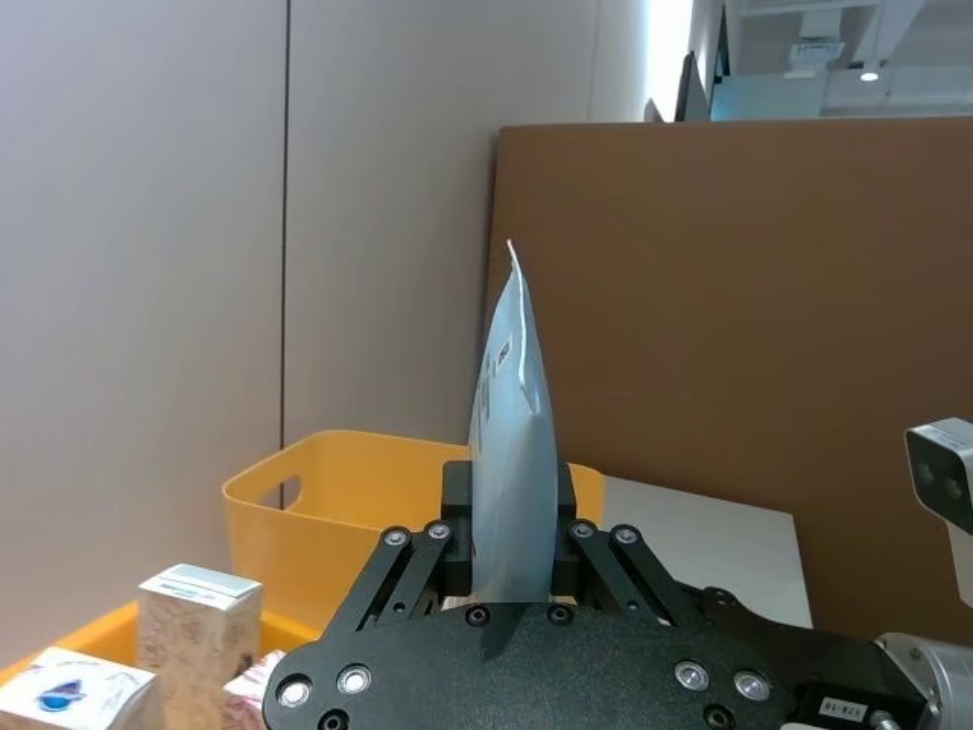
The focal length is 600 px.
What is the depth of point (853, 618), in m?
0.785
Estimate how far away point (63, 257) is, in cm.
37.5
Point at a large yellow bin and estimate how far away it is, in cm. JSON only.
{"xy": [367, 482], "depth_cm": 63.6}
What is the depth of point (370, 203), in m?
0.666
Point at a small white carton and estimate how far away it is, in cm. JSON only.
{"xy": [198, 612], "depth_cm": 34.4}
